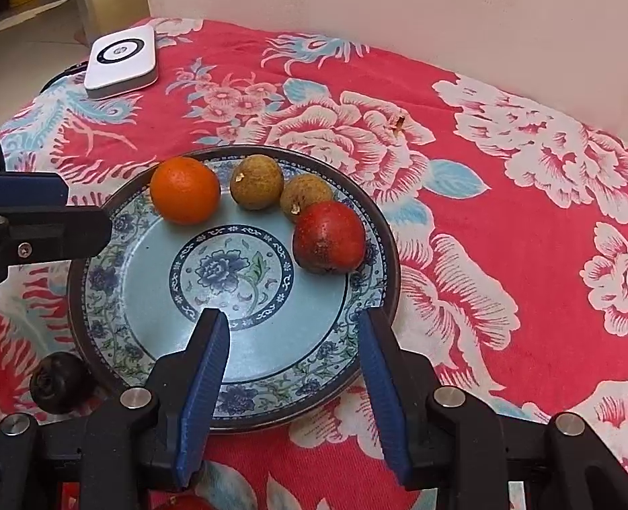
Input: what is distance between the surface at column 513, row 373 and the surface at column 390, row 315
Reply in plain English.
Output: From the surface at column 513, row 373 to the surface at column 390, row 315 it is 2.5 inches.
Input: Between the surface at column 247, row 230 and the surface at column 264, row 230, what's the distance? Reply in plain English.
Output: From the surface at column 247, row 230 to the surface at column 264, row 230 it is 0.3 inches.
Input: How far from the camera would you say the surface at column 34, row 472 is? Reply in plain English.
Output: The estimated depth of the surface at column 34, row 472 from the camera is 2.3 inches.
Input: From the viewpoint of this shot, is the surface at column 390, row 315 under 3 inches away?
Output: no
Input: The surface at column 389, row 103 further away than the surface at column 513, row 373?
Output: yes
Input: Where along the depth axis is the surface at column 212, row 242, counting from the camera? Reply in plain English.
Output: The distance from the camera to the surface at column 212, row 242 is 7.7 inches.
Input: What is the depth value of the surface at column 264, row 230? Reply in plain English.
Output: The surface at column 264, row 230 is at a depth of 7.9 inches.
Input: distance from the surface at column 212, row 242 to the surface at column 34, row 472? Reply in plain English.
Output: The distance of the surface at column 212, row 242 from the surface at column 34, row 472 is about 5.7 inches.
